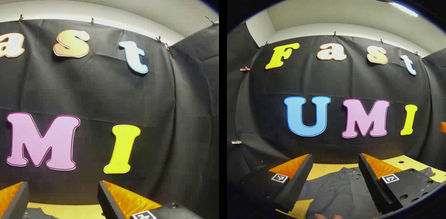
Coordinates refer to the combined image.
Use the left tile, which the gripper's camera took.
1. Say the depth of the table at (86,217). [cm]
It's about 53.6cm away.
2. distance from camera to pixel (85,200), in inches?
27.0in.
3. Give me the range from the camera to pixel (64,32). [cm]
82.5cm.
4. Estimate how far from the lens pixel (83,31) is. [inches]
Roughly 34.4in from the viewpoint.
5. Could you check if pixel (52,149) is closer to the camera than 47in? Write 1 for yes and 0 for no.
1
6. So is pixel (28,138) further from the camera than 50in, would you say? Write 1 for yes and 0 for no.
0
